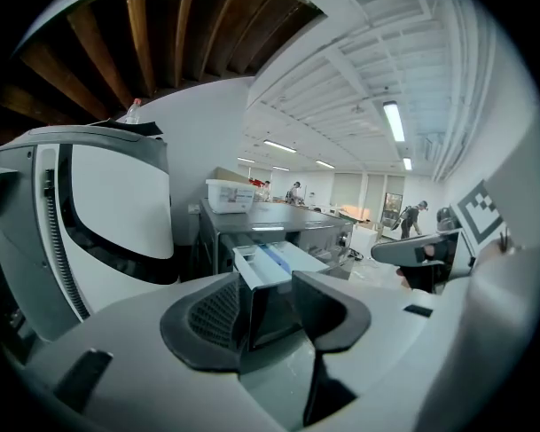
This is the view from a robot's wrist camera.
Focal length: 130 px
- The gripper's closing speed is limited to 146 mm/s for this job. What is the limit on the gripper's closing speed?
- 146 mm/s
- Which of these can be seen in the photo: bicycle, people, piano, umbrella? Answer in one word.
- People
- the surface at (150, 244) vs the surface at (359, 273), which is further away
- The surface at (359, 273) is the farther one.
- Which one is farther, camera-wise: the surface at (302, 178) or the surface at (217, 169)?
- The surface at (302, 178) is further.
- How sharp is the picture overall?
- Somewhat soft and blurry
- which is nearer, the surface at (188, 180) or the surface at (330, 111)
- Going with the surface at (188, 180).
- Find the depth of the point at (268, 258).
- Somewhere near 0.28 m.
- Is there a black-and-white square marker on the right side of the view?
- Yes, a black-and-white patterned marker is on the right.
